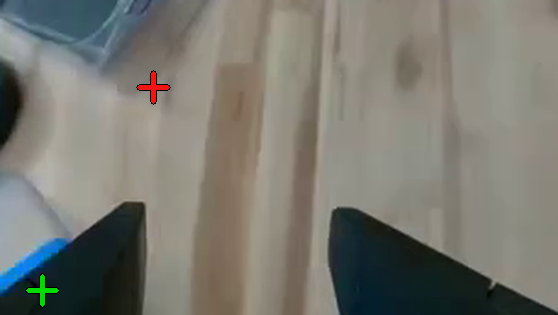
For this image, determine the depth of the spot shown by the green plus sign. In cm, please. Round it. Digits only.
7
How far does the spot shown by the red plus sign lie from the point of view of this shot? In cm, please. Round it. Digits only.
51
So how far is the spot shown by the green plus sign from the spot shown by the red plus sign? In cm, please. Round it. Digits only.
45
